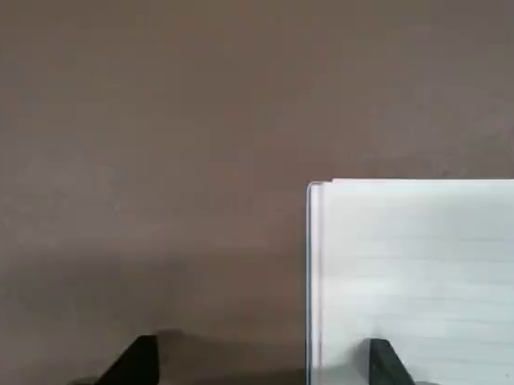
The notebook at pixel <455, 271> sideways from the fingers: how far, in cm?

Estimate: 7.8 centimeters right.

